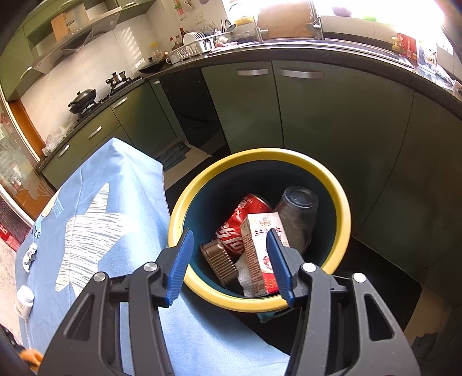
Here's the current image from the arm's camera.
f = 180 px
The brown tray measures 2.9 centimetres across.
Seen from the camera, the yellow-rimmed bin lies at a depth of 27.4 centimetres.
